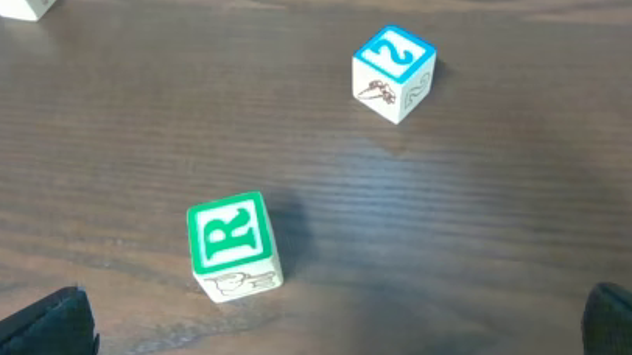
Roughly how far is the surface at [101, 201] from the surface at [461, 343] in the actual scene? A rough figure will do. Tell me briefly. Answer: Close to 7 inches.
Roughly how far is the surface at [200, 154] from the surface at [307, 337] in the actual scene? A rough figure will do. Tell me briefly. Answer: Close to 4 inches.
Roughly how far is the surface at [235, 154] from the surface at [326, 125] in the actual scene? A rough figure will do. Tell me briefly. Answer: Close to 2 inches.
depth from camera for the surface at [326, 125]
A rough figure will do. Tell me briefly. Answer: Close to 10 inches.
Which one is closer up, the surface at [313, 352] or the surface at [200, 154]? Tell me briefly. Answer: The surface at [313, 352] is nearer.
